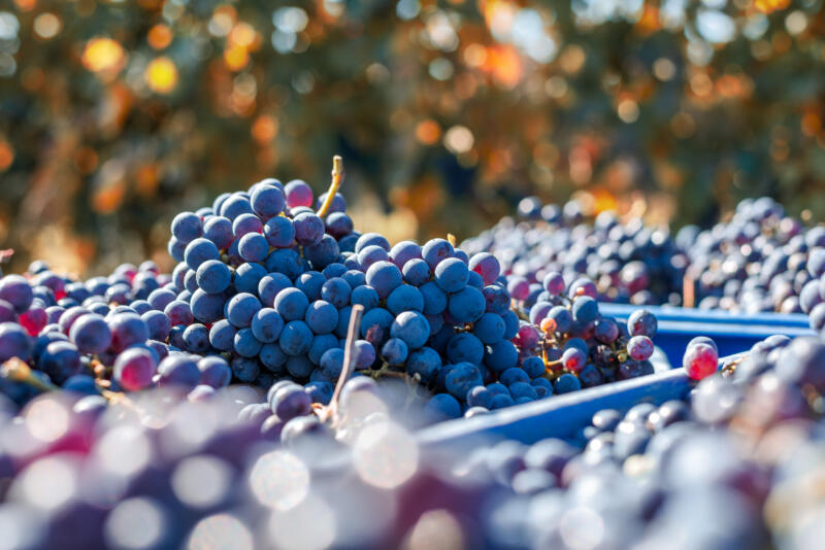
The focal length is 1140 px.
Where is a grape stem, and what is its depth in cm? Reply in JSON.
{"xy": [348, 365], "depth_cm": 52.9}
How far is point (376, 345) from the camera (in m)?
0.599
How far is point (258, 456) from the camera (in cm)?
45.7
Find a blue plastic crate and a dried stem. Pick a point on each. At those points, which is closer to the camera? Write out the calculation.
Blue plastic crate: at (561, 410), depth ≈ 53.3 cm
Dried stem: at (333, 184), depth ≈ 66.6 cm
Comparison: 53.3 < 66.6
Closer to the camera: blue plastic crate
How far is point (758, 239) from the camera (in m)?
0.940
